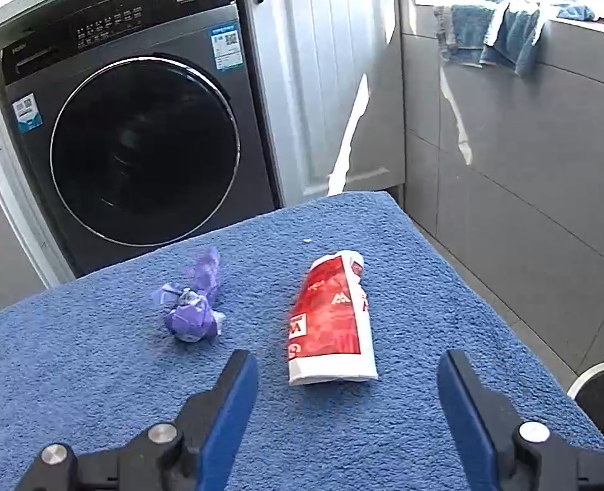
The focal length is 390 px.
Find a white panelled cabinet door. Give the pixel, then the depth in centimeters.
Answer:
[328, 75], 95.2 centimeters

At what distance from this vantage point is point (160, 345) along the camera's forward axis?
13.31 inches

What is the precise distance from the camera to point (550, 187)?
635 millimetres

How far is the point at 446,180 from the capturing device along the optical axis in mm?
994

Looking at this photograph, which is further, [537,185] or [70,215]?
[70,215]

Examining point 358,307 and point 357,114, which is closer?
point 358,307

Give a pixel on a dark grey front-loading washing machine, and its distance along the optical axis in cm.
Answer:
(131, 124), 81.3 cm

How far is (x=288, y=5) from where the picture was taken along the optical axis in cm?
81.8

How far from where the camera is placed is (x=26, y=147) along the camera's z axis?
29.81 inches

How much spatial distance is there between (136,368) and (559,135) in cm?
72.8

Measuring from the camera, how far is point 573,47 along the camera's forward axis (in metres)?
0.464

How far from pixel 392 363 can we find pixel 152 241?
84.7cm

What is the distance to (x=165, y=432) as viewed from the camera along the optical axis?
0.253 ft

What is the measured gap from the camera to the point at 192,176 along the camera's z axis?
0.933m

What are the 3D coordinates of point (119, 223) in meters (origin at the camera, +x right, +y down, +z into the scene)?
(-0.473, -0.059, 0.931)

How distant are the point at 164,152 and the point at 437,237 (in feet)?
2.673

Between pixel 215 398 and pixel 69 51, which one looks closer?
pixel 215 398

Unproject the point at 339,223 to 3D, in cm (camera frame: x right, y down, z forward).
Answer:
(4.3, -2.5, 44.4)

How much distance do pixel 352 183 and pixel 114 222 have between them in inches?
27.21
